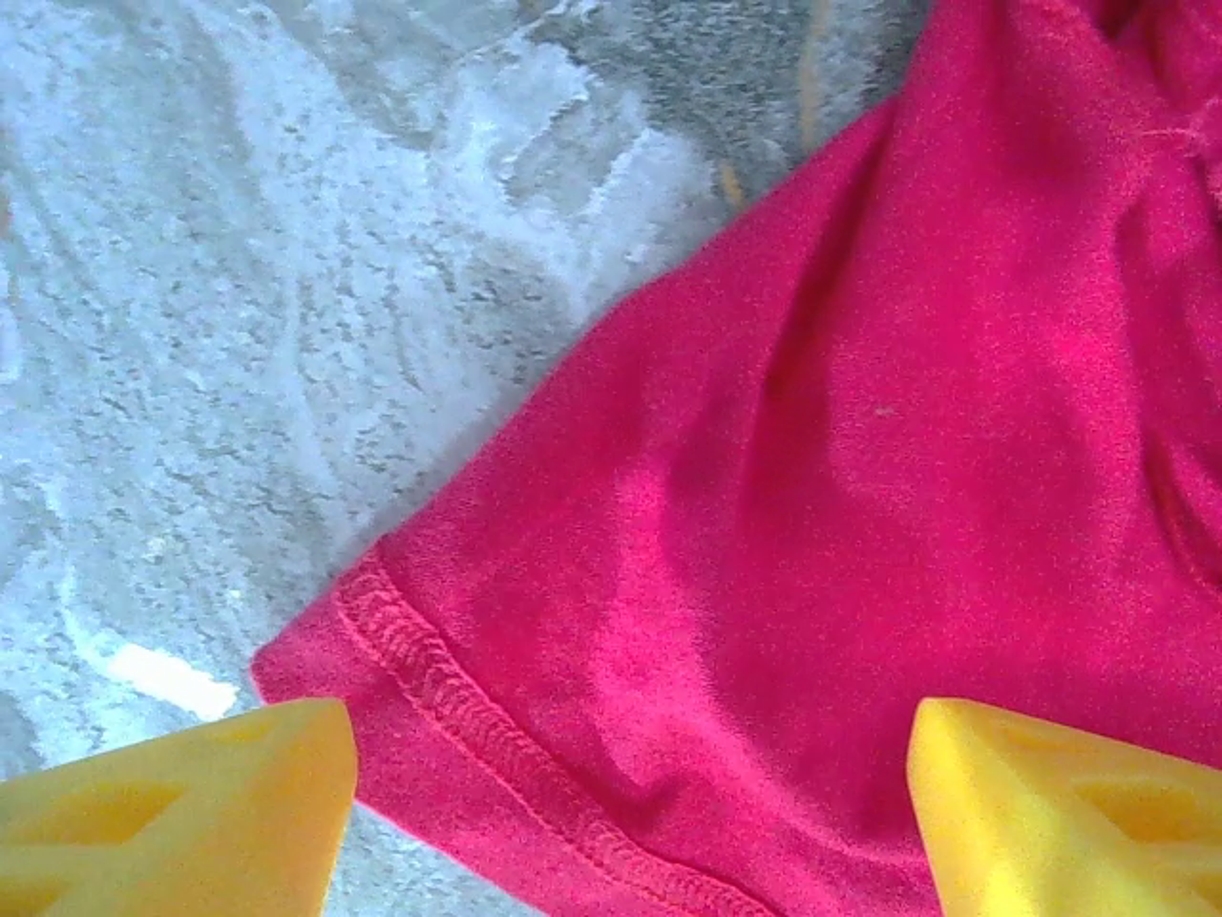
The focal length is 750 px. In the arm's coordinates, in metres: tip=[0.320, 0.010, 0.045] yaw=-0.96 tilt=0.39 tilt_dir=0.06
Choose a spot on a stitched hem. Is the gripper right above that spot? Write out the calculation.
Stitched hem: at (480, 736)
Where the gripper would land: (593, 658)
Offset right in the image: about -0.019 m
Offset up in the image: about -0.011 m
Image right, in the arm's axes = (cos(yaw), sin(yaw)) = (cos(-0.96), sin(-0.96)) = (0.574, -0.819)
Image up, in the arm's axes = (-sin(yaw), cos(yaw)) = (0.819, 0.574)
Move = offset right * image right + offset up * image up = -0.019 * (0.574, -0.819) + (-0.011) * (0.819, 0.574) = (-0.020, 0.009) m
Goal = tip + move = (0.320, 0.010) + (-0.020, 0.009) = (0.300, 0.019) m
Length of the move = sqrt((-0.020)^2 + 0.009^2) = 0.022 m
Lined up (within 0.02 m)? 0.022 >= 0.02, so no
